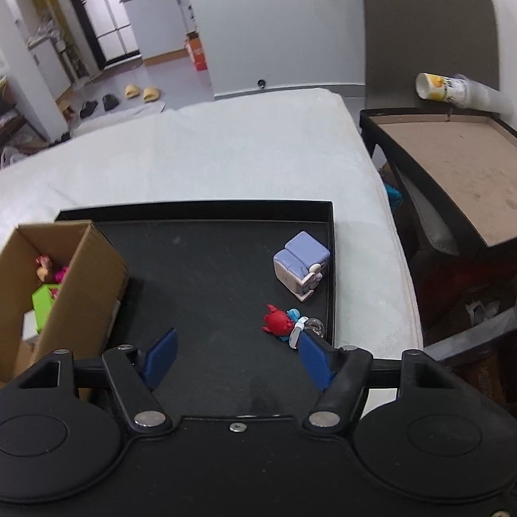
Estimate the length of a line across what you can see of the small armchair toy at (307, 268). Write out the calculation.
True size ≈ 4.6 cm
Edges: (285, 246), (319, 281)
Size in pixels = √((319 − 285)² + (281 − 246)²) = 49 px
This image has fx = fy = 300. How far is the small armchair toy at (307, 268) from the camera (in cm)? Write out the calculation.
Distance = focal length × true size / size in pixels = 300 × 4.6 / 49 = 28.2 cm
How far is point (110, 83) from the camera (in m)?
2.070
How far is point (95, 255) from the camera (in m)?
0.260
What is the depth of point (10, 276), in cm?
28.7
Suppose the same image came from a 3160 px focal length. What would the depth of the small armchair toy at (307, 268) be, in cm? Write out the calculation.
Distance = focal length × true size / size in pixels = 3160 × 4.6 / 49 = 296.7 cm
